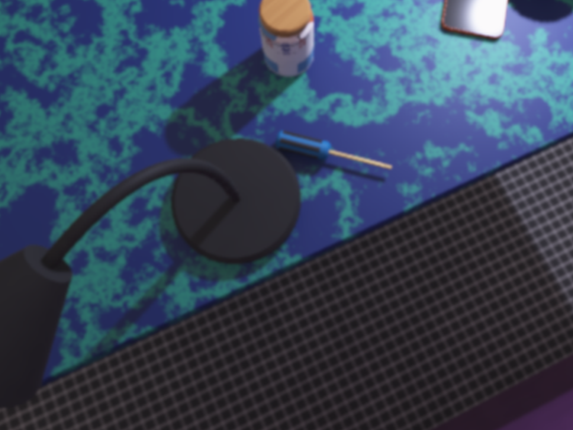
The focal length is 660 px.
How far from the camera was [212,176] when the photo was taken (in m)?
0.618

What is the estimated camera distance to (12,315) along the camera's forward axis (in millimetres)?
488

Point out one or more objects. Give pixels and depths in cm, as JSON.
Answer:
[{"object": "jar", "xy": [286, 31], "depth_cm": 69.2}, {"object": "screwdriver", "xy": [312, 147], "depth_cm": 74.8}]

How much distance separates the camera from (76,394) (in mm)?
1495

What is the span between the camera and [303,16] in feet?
2.277

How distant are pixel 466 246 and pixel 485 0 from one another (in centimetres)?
82.4

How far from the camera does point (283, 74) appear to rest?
0.786 meters

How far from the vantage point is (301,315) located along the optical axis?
1510mm

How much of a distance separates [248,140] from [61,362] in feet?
1.008

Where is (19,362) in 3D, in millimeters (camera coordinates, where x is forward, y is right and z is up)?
(499, -189, -104)

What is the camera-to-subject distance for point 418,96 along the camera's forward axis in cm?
78.1

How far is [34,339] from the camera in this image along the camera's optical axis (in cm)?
50.1

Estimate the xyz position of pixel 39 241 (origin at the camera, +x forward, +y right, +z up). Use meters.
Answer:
(0.759, -0.271, -0.028)
